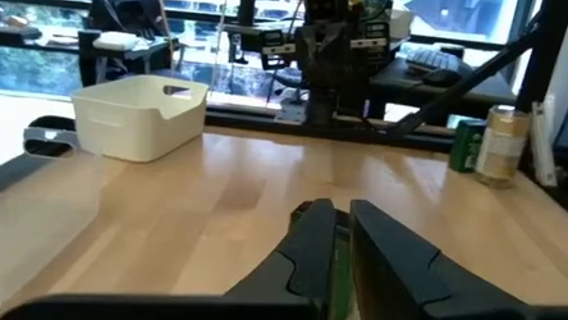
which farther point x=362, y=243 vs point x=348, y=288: Point x=348, y=288
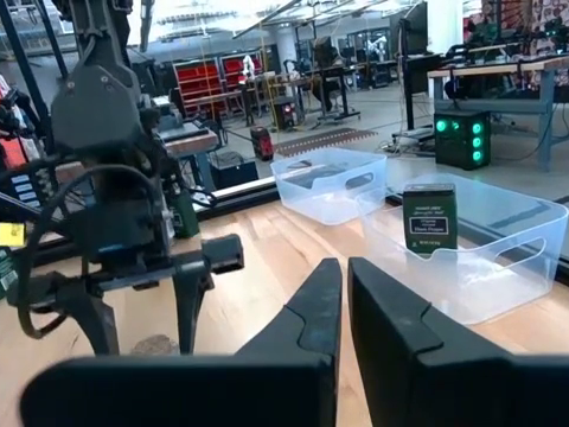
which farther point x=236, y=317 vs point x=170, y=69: Point x=170, y=69
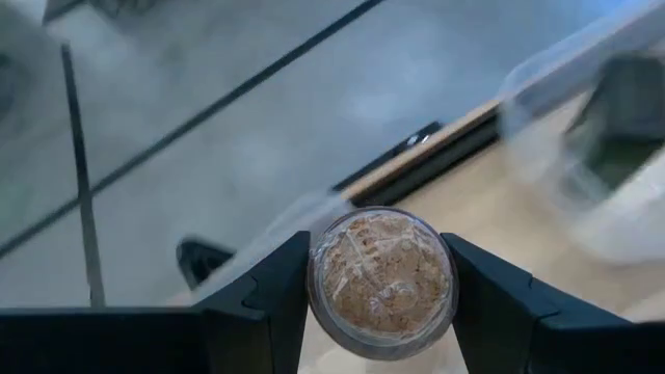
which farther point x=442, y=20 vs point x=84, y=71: Point x=84, y=71
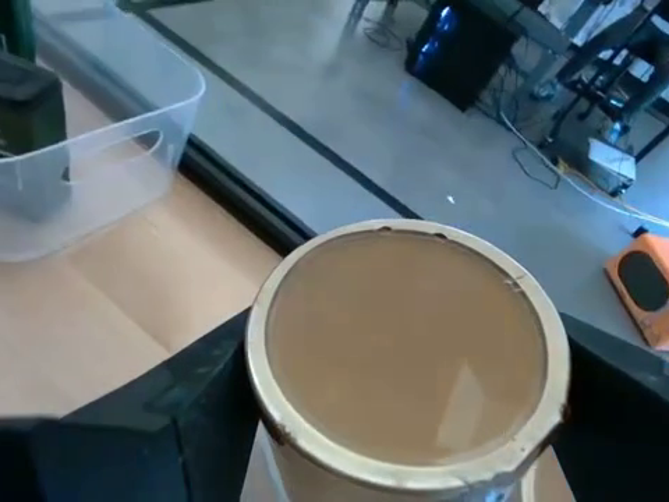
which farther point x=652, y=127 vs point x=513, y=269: Point x=652, y=127
